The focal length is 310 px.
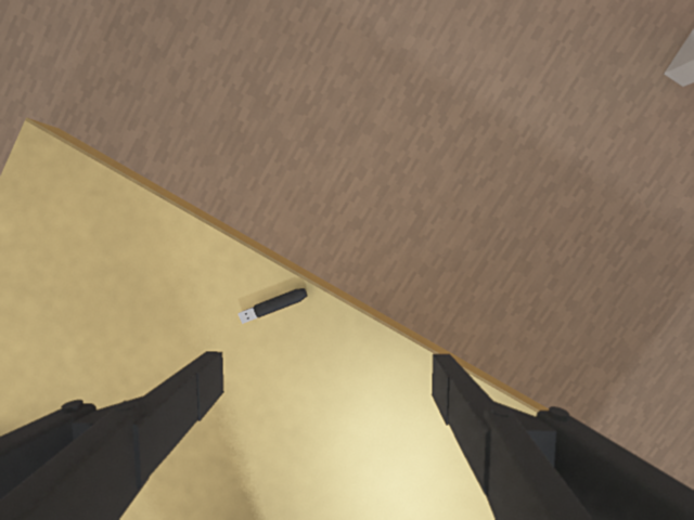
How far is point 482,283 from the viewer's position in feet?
3.30

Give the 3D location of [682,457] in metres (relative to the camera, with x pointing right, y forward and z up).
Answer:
(1.184, 1.080, -0.698)

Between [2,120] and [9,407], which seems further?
[2,120]

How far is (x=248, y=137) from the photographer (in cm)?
95.1

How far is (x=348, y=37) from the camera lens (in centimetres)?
91.7

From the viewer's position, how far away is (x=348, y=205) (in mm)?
976

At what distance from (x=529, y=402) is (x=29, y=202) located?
16.06 inches

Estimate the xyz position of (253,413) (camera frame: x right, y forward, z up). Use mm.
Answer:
(-73, 238, -119)

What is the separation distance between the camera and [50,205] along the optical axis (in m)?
0.22

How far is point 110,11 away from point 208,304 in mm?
1192

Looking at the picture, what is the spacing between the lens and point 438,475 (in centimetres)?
24.5

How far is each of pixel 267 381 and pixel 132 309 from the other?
0.11m

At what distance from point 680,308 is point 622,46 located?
85.5 cm

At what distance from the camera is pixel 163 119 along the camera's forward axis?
945mm

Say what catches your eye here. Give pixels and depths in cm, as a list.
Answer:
- plug [273,304]: 21.8 cm

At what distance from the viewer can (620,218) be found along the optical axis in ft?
3.22

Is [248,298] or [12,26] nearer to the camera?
[248,298]
